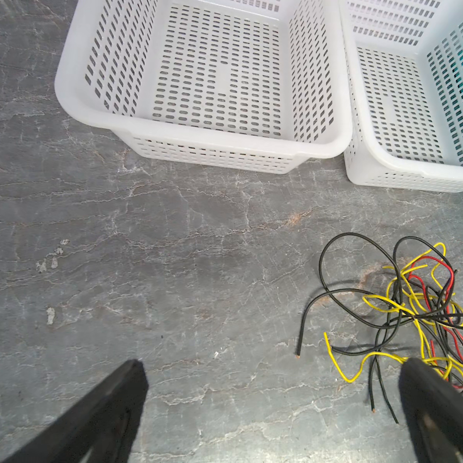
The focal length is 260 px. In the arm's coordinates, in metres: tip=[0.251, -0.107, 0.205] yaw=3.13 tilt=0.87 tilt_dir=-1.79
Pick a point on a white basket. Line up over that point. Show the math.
White basket: pixel (215, 82)
Where the gripper would land: (221, 354)
Error right in the image ≈ -0.029 m
Error up in the image ≈ 0.329 m
Image right, in the arm's axes = (cos(yaw), sin(yaw)) = (cos(3.13), sin(3.13)) = (-1.000, 0.012)
Image up, in the arm's axes = (-sin(yaw), cos(yaw)) = (-0.012, -1.000)
Move = error right × image right + error up × image up = -0.029 × (-1.000, 0.012) + 0.329 × (-0.012, -1.000) = (0.025, -0.329) m
New position = tip + move = (0.251, -0.107) + (0.025, -0.329) = (0.276, -0.436) m
Distance to move = √(0.025² + (-0.329)²) = 0.330 m
Lined up to begin with (within 0.02 m)? 0.330 ≥ 0.02, so no
